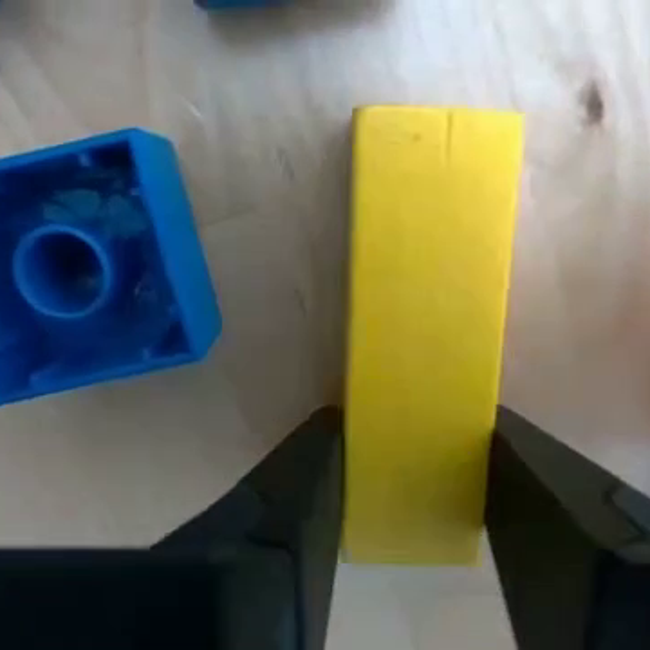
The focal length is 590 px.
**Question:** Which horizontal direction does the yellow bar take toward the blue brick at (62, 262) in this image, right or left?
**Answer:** left

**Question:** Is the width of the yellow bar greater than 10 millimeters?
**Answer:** yes

